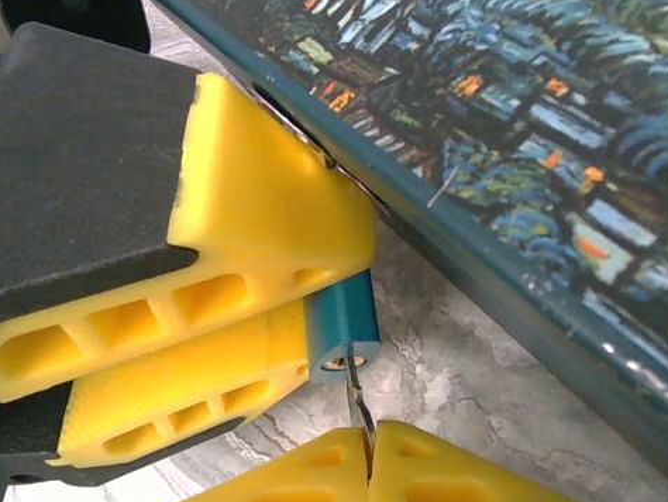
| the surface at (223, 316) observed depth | 8.8 centimeters |
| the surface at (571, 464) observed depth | 10.6 centimeters |
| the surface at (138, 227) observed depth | 7.1 centimeters |
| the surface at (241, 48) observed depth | 9.2 centimeters |
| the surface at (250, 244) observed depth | 7.7 centimeters |
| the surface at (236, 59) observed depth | 9.2 centimeters |
